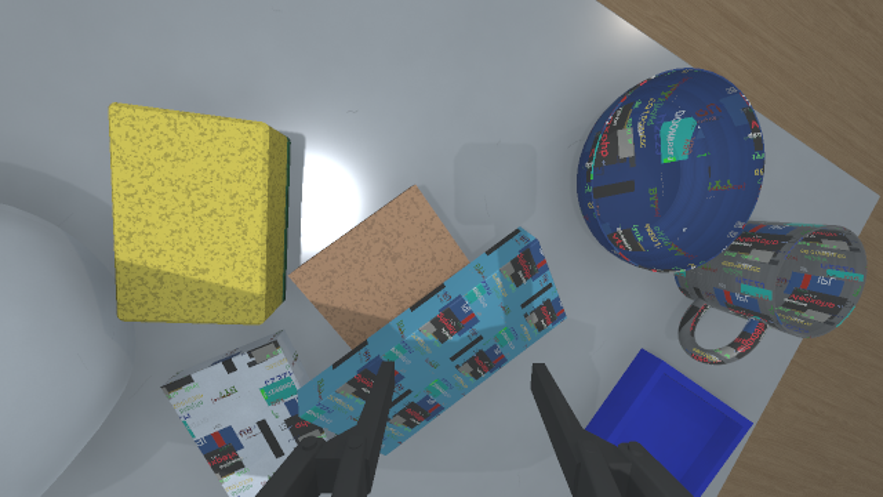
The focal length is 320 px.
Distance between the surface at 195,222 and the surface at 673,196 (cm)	30.8
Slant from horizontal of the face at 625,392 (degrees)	90
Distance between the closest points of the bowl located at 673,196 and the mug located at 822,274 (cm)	0.4
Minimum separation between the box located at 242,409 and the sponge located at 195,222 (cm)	1.8
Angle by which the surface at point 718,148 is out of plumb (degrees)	34
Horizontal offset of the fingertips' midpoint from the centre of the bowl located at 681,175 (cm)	17.5
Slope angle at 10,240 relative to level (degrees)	81
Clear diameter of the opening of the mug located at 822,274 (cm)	6.8
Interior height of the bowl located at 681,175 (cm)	3.8
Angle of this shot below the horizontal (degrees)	77
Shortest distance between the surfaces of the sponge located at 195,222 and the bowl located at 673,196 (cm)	17.4
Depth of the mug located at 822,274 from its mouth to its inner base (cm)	6.0
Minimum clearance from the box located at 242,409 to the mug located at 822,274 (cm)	25.0
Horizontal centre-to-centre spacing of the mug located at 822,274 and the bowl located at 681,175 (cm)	10.1
